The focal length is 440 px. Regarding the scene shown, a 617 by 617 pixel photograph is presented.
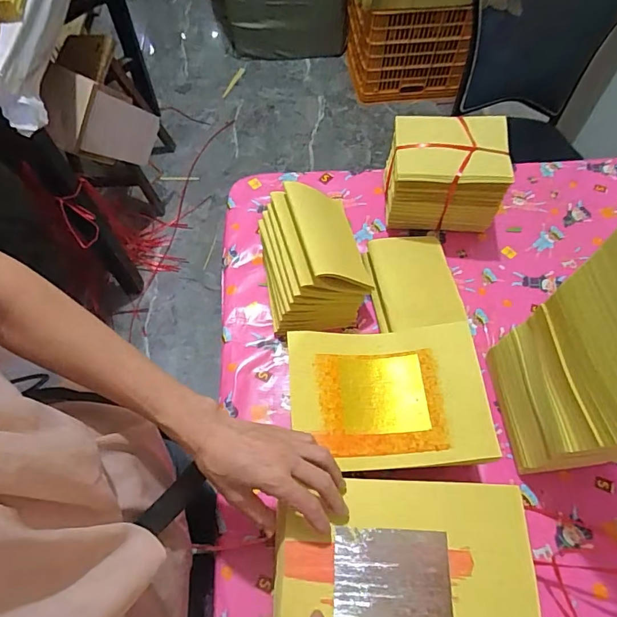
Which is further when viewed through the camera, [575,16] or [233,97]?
[233,97]

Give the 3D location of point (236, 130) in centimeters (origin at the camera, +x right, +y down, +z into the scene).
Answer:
(-29.5, -73.5, 183.4)

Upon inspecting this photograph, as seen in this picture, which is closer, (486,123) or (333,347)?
(333,347)

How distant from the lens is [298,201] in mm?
590

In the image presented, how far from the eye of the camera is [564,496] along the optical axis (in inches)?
21.69

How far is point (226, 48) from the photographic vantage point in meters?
2.079

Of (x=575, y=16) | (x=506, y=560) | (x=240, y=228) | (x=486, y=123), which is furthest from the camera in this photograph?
(x=575, y=16)

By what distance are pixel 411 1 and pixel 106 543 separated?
1759 millimetres

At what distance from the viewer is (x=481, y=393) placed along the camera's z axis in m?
0.503

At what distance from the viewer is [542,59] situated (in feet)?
3.852

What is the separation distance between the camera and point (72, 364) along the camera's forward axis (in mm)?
373

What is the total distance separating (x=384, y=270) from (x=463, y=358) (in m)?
0.191

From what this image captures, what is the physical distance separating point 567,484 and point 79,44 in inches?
68.73

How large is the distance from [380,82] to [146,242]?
3.665ft

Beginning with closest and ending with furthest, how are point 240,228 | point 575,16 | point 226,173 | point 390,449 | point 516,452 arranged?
point 390,449 < point 516,452 < point 240,228 < point 575,16 < point 226,173

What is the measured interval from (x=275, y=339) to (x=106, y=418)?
0.880 ft

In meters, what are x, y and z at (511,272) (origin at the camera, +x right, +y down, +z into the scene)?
(0.316, -0.056, 0.693)

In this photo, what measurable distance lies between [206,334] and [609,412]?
1196mm

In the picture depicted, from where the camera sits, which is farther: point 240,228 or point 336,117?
point 336,117

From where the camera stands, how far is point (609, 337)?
410 millimetres

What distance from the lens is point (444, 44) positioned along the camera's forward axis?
1612mm

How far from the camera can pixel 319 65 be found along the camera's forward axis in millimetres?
1976

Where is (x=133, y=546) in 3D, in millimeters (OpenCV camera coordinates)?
(-113, 153, 287)
